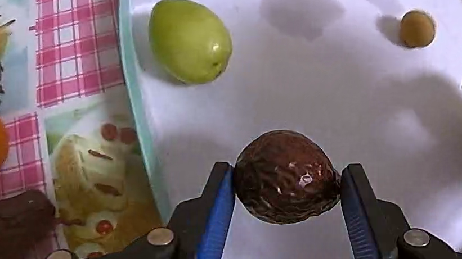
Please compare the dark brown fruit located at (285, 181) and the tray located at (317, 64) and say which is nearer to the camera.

The dark brown fruit, I think.

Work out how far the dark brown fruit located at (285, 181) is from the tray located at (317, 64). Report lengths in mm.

I get 113 millimetres.

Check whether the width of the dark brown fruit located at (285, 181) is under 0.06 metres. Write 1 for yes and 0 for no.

1

